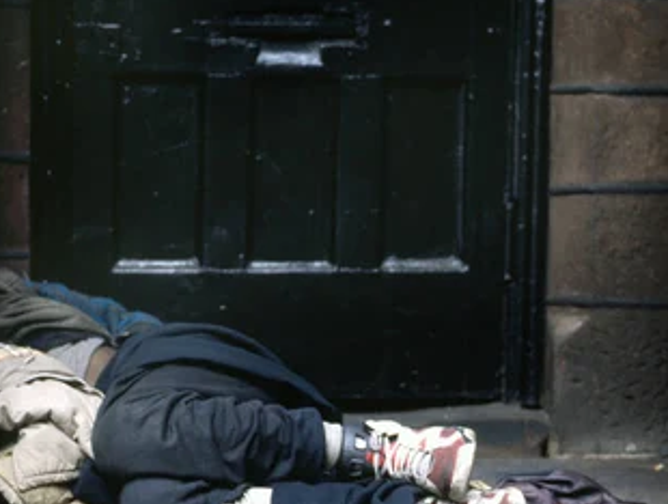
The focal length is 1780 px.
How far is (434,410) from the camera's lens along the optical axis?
4973 mm

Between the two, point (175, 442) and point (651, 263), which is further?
point (651, 263)

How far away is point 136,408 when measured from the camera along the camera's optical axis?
3777mm

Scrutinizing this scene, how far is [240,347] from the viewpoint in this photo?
412 centimetres

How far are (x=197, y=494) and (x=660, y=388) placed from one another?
1.64 metres

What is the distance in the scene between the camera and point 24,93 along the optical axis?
4.60 m

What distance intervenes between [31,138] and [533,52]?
1386 mm

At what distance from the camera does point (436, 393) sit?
4964mm

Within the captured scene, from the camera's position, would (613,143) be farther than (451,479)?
Yes

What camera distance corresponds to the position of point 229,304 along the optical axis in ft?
15.9

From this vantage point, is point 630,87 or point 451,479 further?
point 630,87

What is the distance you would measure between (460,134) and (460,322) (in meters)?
0.52

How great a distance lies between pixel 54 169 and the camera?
4743mm

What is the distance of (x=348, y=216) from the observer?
4.87 meters

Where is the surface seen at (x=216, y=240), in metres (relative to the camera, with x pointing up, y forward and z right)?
(0.03, 4.82, -0.32)

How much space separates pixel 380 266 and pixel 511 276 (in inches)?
14.8

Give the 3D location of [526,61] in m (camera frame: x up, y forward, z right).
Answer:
(0.52, 4.92, 0.53)

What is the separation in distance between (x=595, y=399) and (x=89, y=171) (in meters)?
1.50

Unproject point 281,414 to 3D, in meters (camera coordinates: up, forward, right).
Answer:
(-0.35, 3.82, -0.11)

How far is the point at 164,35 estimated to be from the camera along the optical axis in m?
4.77

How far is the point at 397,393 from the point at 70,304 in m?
1.00
